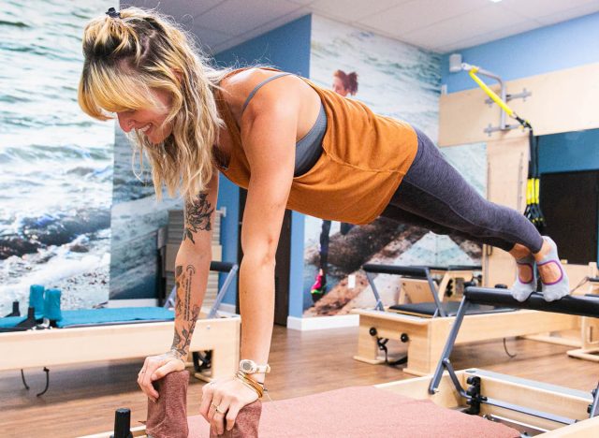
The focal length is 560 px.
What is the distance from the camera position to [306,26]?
18.4 feet

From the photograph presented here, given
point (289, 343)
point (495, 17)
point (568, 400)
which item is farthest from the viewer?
point (495, 17)

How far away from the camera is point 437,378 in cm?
247

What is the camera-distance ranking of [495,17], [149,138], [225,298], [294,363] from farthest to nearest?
[225,298], [495,17], [294,363], [149,138]

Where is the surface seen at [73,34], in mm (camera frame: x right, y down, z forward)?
(-1682, -1376, 4191)

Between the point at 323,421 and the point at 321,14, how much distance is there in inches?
182

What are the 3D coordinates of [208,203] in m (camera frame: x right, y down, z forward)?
(-0.23, -0.04, 1.43)

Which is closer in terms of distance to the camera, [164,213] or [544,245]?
[544,245]

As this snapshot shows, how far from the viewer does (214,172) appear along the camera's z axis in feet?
4.62

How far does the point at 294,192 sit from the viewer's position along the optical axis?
1.31m

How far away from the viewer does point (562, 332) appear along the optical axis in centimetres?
512

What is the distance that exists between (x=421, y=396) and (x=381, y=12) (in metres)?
4.15

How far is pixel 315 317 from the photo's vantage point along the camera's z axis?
5578mm

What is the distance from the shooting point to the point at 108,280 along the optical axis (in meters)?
4.41

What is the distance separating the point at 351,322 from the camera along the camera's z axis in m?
5.84

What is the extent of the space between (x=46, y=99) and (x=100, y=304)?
1.58m

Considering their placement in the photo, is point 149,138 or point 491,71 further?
point 491,71

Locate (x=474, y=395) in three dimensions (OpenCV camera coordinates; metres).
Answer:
(0.80, 0.81, 2.57)

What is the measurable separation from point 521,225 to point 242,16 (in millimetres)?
4562

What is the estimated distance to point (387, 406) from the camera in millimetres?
1979

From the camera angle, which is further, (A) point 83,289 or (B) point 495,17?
(B) point 495,17

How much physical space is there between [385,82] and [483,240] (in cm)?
457

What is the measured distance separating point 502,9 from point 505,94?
0.87 metres
